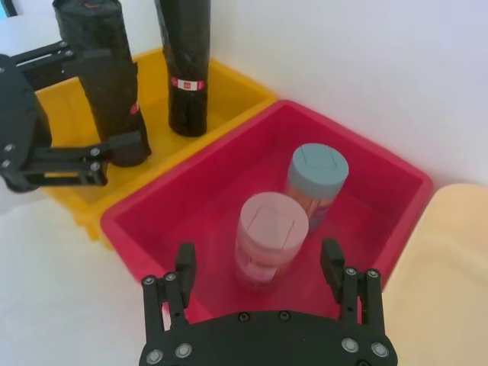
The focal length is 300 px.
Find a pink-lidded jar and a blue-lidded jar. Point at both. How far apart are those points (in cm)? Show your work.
Pink-lidded jar: pixel (271, 229), depth ≈ 20.3 cm
Blue-lidded jar: pixel (319, 171), depth ≈ 24.6 cm
Offset in the image plane ≈ 5.8 cm
Depth offset = 24.6 - 20.3 = 4.3 cm
Total distance = √(offset in the image plane² + depth offset²) = √(5.8² + 4.3²) = 7.2 cm
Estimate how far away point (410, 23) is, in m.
0.243
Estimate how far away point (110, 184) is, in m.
0.319
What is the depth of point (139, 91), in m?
0.380
